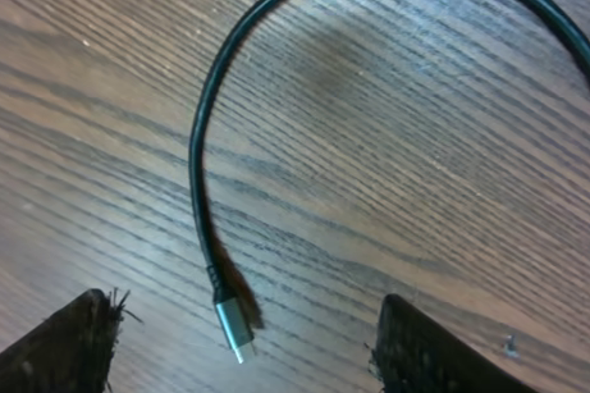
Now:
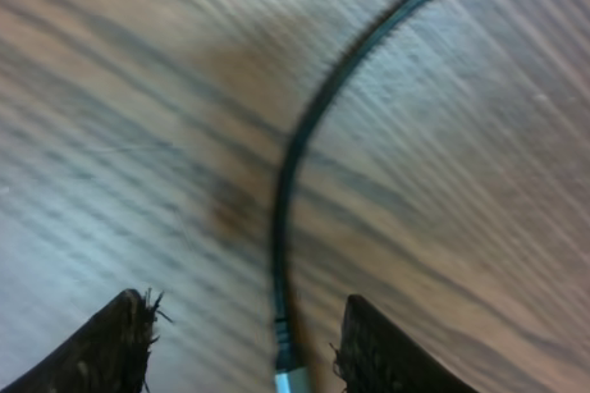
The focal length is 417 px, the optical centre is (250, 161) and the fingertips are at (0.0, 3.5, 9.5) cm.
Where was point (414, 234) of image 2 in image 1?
[295, 192]
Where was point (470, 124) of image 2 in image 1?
[314, 104]
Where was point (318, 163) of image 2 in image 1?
[215, 153]
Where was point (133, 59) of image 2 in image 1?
[83, 106]
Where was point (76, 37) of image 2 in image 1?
[47, 100]
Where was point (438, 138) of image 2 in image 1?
[293, 119]
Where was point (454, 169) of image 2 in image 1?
[311, 138]
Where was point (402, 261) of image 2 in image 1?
[293, 213]
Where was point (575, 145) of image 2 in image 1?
[397, 102]
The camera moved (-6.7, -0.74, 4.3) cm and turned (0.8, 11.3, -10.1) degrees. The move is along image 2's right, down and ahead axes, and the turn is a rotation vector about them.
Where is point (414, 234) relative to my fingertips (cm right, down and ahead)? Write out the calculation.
Same point in image 1: (295, 192)
Lens distortion: small
With the camera's turn undone = (295, 192) rotated by (-0.8, -11.3, 10.1) degrees = (206, 198)
Shift in x = 206 - 414 = -208 px
Pixels from centre = 206 - 250 = -44 px
Depth = (focal length · move right - pixels from centre · move ahead) / shift = (417 · (-6.7) - (-44) · 4.3) / (-208) = (-2793.9 - (-189.2)) / (-208) = -2604.7 / (-208) = 12.5 cm
Right of the camera = (x - centre x) · depth / focal length = (414 - 250) · 12.5 / 417 = 4.9 cm
Down from the camera = (y - centre y) · depth / focal length = (234 - 161) · 12.5 / 417 = 2.2 cm
Offset = (right, down, depth) - fingertips = (4.9, 2.2, 12.5) - (0.0, 3.5, 9.5) = (4.9, -1.3, 3.0) cm
Between the fingers? no
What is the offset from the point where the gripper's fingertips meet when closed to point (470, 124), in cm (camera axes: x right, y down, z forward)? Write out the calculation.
Same point in image 1: (314, 104)
Lens distortion: small
With the camera's turn undone = (314, 104) rotated by (-0.8, -11.3, 10.1) degrees = (240, 115)
Shift in x = 240 - 470 = -230 px
Pixels from centre = 240 - 250 = -10 px
Depth = (focal length · move right - pixels from centre · move ahead) / shift = (417 · (-6.7) - (-10) · 4.3) / (-230) = (-2793.9 - (-43)) / (-230) = -2750.9 / (-230) = 12.0 cm
Right of the camera = (x - centre x) · depth / focal length = (470 - 250) · 12.0 / 417 = 6.3 cm
Down from the camera = (y - centre y) · depth / focal length = (124 - 161) · 12.0 / 417 = -1.1 cm
Offset = (right, down, depth) - fingertips = (6.3, -1.1, 12.0) - (0.0, 3.5, 9.5) = (6.3, -4.6, 2.5) cm
Between the fingers? no
